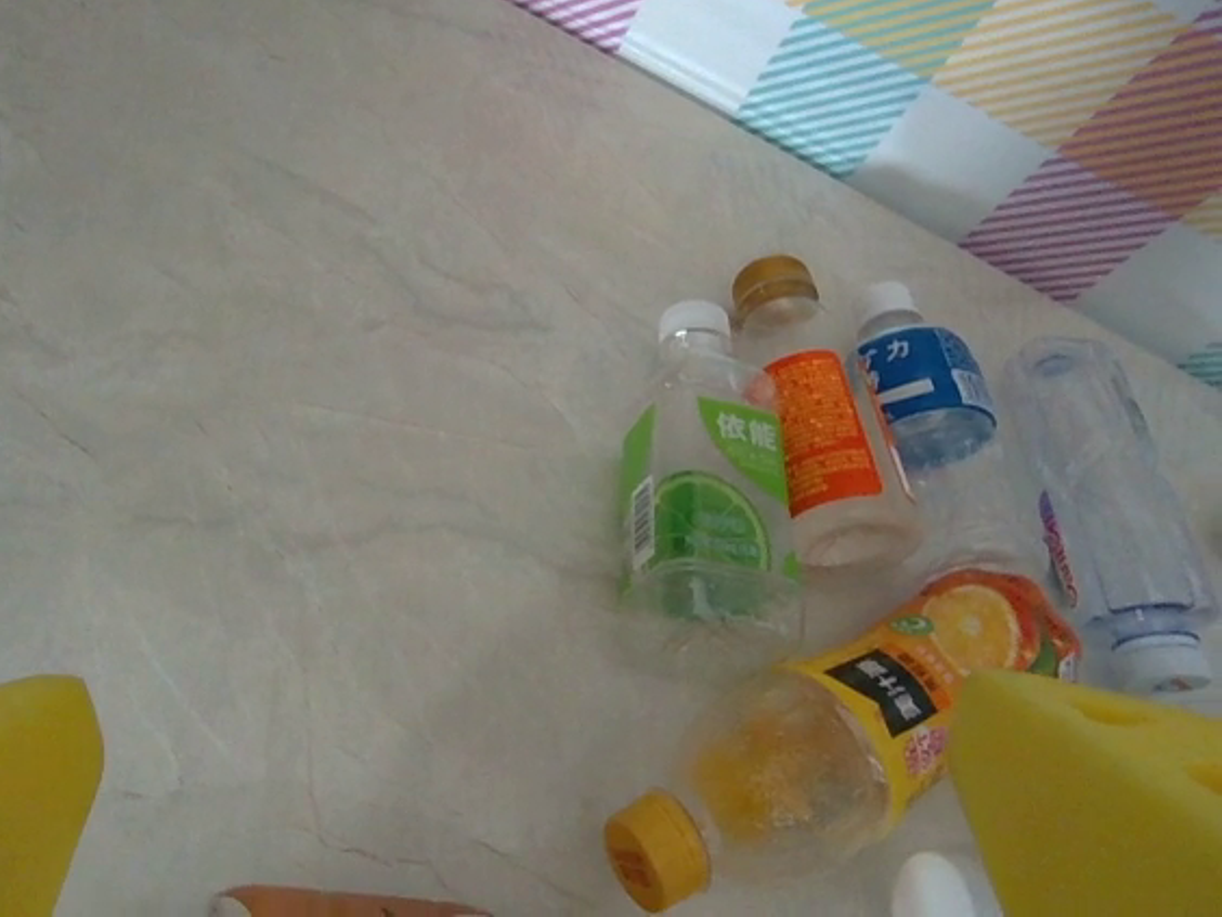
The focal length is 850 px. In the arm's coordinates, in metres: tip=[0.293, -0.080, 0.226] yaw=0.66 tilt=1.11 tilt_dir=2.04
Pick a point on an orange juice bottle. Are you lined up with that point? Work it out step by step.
Orange juice bottle: at (854, 733)
Going straight down, the gripper lands at: (276, 902)
Offset right in the picture ≈ 0.170 m
Offset up in the picture ≈ 0.046 m
Picture right, in the arm's axes = (cos(yaw), sin(yaw)) = (cos(0.66), sin(0.66)) = (0.790, 0.613)
Picture up, in the arm's axes = (-sin(yaw), cos(yaw)) = (-0.613, 0.790)
Move = offset right * picture right + offset up * picture up = 0.170 * (0.790, 0.613) + 0.046 * (-0.613, 0.790) = (0.106, 0.141) m
Goal = tip + move = (0.293, -0.080) + (0.106, 0.141) = (0.399, 0.061) m
Distance to move = sqrt(0.106^2 + 0.141^2) = 0.176 m
Lined up (within 0.02 m)? 0.176 >= 0.02, so no
